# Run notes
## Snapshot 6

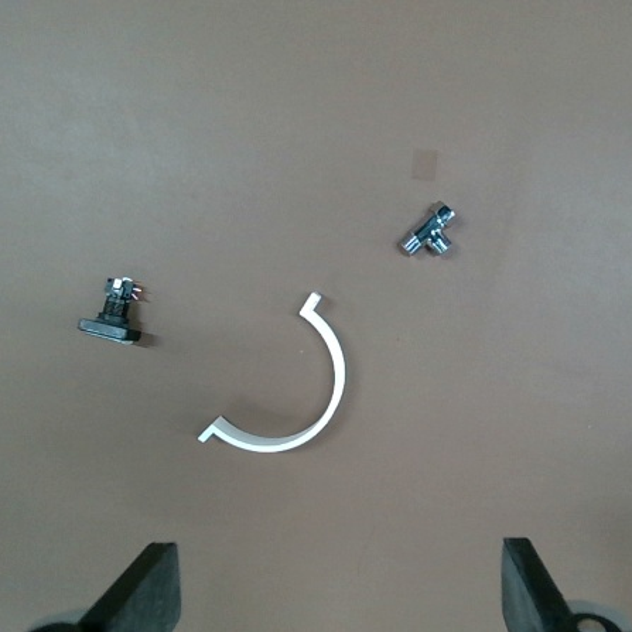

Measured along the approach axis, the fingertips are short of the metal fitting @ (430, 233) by 37.9 cm.
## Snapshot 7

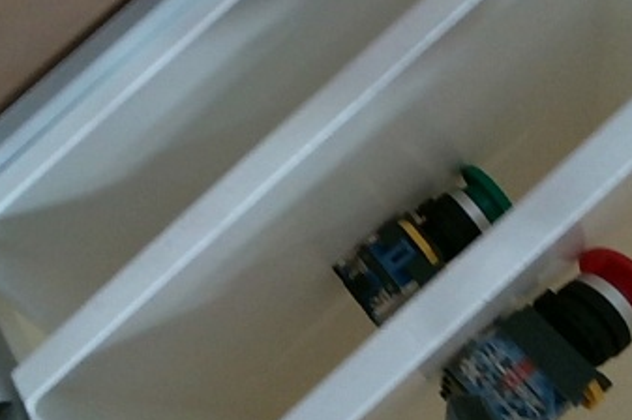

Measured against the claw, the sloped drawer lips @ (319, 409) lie right.
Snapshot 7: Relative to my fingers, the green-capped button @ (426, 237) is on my right.
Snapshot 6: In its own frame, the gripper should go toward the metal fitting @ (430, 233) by 6.1 cm to the right and 13.7 cm up.
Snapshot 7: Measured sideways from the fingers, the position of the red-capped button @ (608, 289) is 12.3 cm to the right.
